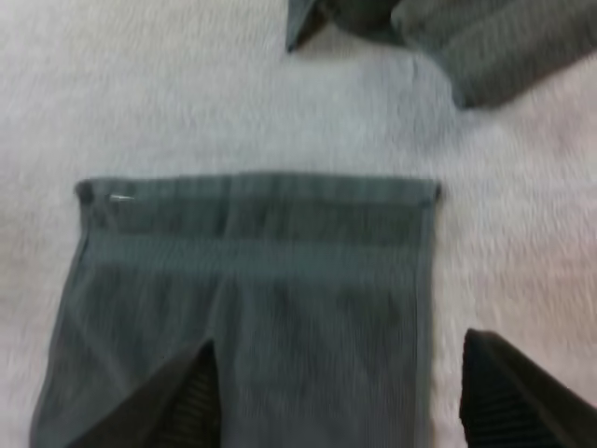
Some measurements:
Question: Is the surface at [437, 345] nearer than 30 inches to the camera or not? Return JSON.
Answer: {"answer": true}

Question: Guess how far the surface at [113, 233] is from the lens. Use inches. Return JSON.
Answer: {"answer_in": 16.4}

Question: Looking at this photo, what's the depth of the surface at [2, 269] (inches)? Return JSON.
Answer: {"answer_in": 18.1}

Question: What's the camera's distance to the surface at [209, 141] (inches)? Return JSON.
Answer: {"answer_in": 15.7}

